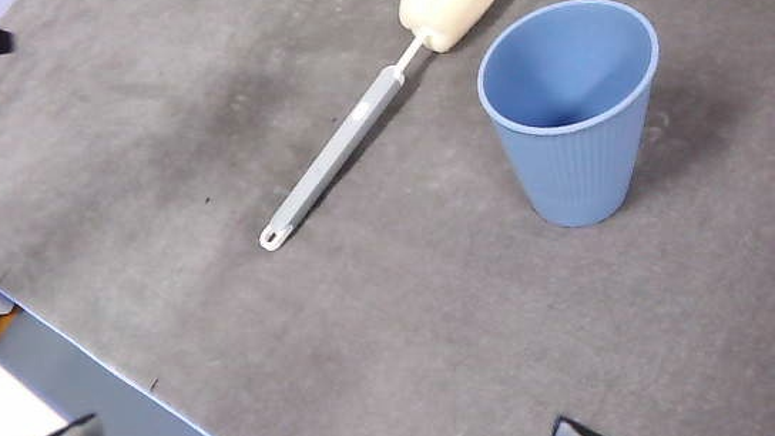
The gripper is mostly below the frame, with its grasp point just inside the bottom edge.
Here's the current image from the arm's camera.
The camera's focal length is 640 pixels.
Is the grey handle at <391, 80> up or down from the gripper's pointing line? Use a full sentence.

To aim directly at the grey handle at <391, 80>, the end effector must shift, in its own frame, up.

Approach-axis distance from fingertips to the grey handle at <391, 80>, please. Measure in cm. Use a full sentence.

Ignoring sideways offset, the grey handle at <391, 80> is ahead of the fingertips along the approach axis by 38.2 centimetres.

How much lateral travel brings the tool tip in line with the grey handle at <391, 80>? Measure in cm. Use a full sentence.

Compared with the fingertips, the grey handle at <391, 80> sits off to the side by 4.5 centimetres to the right.

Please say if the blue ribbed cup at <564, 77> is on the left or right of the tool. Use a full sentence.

To reach the blue ribbed cup at <564, 77>, the hand has to go right.

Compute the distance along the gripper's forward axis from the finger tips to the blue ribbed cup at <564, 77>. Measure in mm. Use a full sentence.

Moving straight along its axis, the tool tip reaches the level of the blue ribbed cup at <564, 77> after 257 millimetres.

